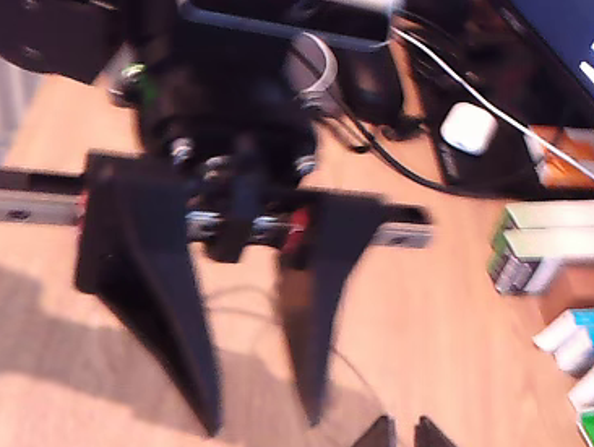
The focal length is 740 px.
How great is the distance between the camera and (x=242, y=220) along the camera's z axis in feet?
0.894

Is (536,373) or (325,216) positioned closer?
(325,216)

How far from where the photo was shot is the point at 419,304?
2.052ft

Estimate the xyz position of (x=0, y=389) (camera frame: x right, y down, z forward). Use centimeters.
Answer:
(-19.5, 11.1, 51.4)

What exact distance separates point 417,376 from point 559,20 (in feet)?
1.140

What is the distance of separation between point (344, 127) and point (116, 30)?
465 mm

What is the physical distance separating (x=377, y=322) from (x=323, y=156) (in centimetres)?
20.0

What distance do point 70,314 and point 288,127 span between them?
337 mm

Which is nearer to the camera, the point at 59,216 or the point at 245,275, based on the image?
the point at 59,216

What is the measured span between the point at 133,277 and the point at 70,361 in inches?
11.82

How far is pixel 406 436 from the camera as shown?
0.534 m

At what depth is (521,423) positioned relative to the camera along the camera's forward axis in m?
0.558

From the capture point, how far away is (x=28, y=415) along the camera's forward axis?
504mm

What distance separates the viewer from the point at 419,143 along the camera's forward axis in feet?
2.545

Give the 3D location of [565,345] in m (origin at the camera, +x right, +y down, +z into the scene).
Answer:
(0.224, 0.101, 0.592)

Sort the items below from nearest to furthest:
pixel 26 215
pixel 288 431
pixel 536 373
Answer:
pixel 26 215 → pixel 288 431 → pixel 536 373

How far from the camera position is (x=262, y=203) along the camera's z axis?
0.920 feet

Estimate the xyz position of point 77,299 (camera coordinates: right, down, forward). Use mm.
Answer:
(-161, 58, 572)

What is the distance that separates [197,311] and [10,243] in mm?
404

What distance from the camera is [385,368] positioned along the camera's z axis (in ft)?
1.882

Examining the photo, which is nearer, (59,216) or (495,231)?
(59,216)

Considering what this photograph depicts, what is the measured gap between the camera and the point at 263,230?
0.289m

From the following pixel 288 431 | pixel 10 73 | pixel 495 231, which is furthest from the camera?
pixel 10 73
